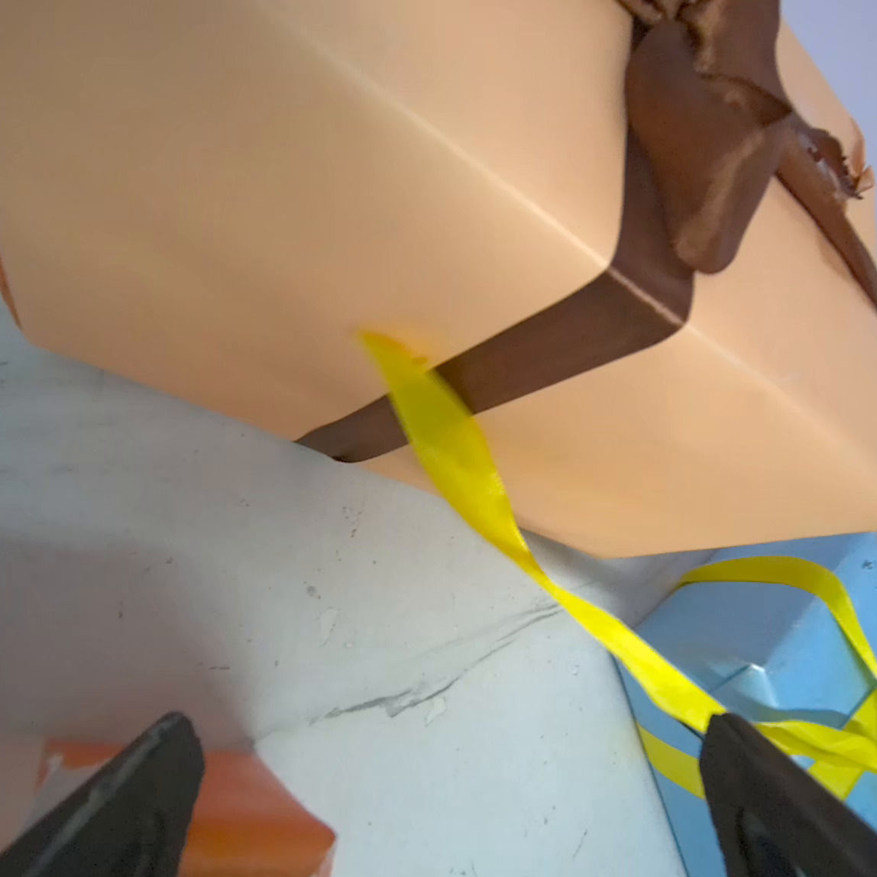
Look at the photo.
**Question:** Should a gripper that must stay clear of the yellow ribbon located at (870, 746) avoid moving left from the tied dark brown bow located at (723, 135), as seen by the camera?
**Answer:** No

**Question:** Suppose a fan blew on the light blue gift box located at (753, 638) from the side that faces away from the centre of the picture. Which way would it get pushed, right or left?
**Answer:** Left

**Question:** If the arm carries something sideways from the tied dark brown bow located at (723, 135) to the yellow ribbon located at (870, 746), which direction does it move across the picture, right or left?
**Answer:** Right

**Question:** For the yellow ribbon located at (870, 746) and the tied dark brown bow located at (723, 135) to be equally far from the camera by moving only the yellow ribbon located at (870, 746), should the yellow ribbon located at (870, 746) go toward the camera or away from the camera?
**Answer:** Toward the camera

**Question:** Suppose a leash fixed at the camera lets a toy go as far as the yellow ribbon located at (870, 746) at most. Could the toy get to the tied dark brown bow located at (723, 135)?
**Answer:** Yes

